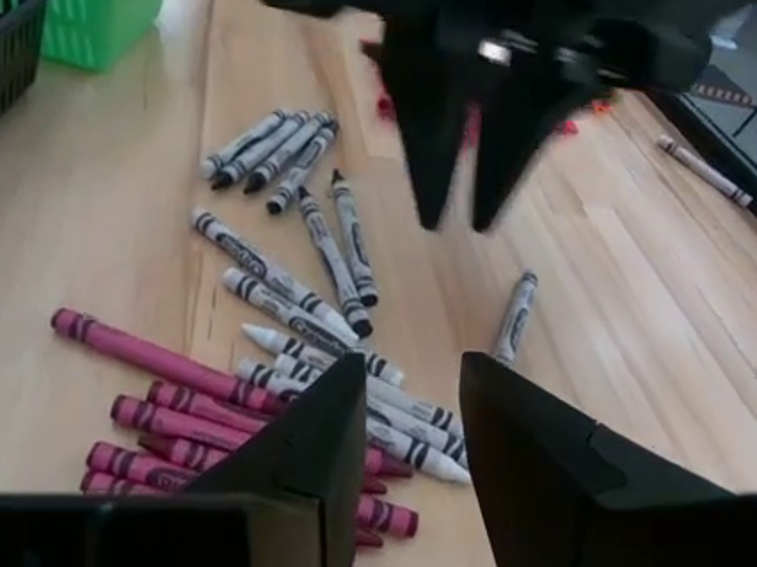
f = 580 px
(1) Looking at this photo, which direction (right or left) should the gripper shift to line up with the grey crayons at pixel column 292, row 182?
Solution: left
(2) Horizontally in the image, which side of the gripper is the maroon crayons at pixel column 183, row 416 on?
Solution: left
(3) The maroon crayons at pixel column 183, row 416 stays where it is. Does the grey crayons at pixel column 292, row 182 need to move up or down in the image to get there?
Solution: down
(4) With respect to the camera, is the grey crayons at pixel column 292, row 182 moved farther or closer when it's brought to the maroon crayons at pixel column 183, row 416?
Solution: closer
